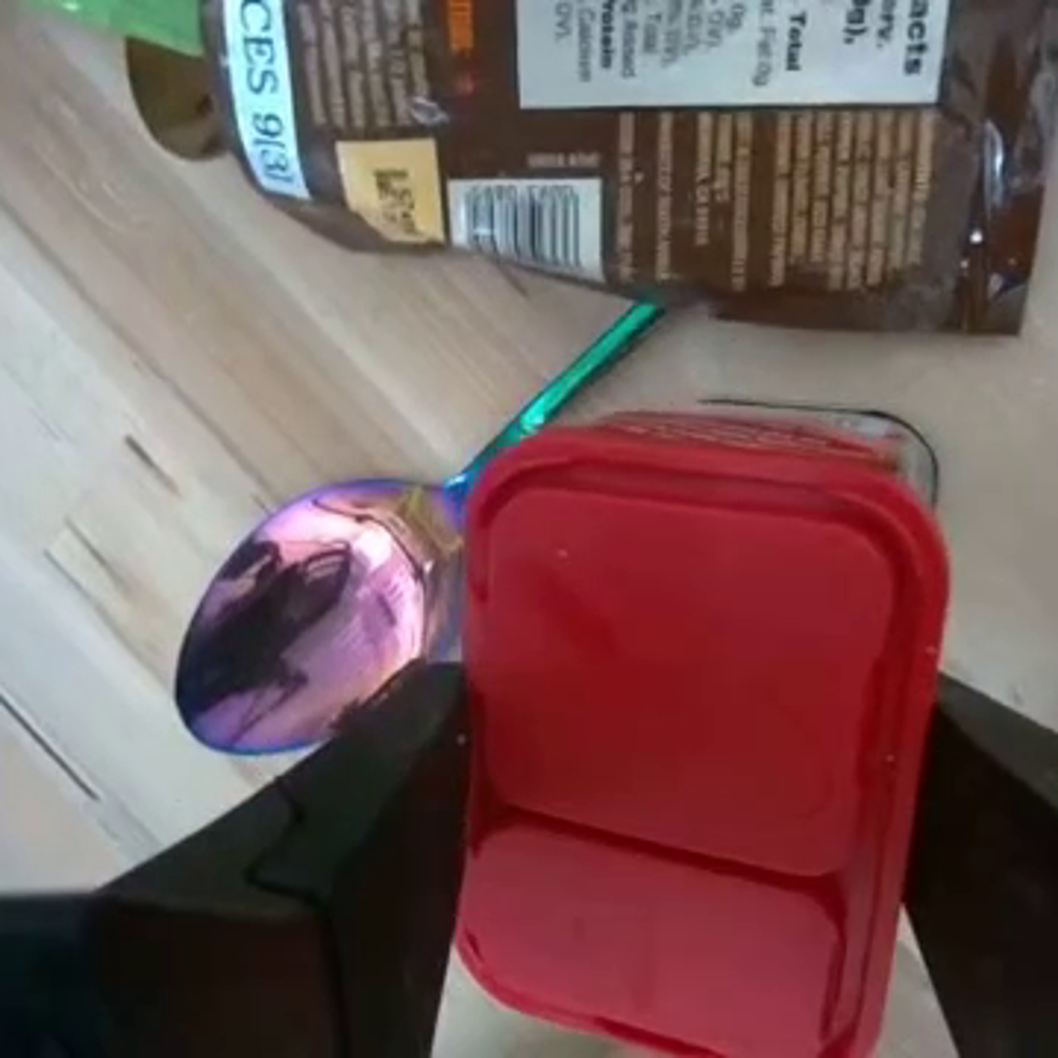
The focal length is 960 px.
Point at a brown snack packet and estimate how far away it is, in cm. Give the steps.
Pixel: (756, 157)
Endpoints: (245, 166), (1044, 166)
Size in pixels = 1044 - 245 = 799 px
Real size ≈ 12.2 cm
Distance = focal length * real size / size in pixels = 960 * 12.2 / 799 = 14.7 cm
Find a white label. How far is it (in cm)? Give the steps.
Pixel: (612, 54)
Endpoints: (518, 54), (941, 54)
Size in pixels = 941 - 518 = 423 px
Real size ≈ 6.1 cm
Distance = focal length * real size / size in pixels = 960 * 6.1 / 423 = 13.8 cm
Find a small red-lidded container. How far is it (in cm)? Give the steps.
Pixel: (712, 574)
Endpoints: (474, 727), (921, 739)
Size in pixels = sqrt((921 - 474)^2 + (739 - 727)^2) = 447 px
Real size ≈ 4.3 cm
Distance = focal length * real size / size in pixels = 960 * 4.3 / 447 = 9.2 cm
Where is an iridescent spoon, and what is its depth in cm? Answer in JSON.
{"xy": [333, 598], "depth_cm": 17.3}
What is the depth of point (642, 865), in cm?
9.5
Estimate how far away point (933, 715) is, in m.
0.090
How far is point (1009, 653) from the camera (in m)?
0.161
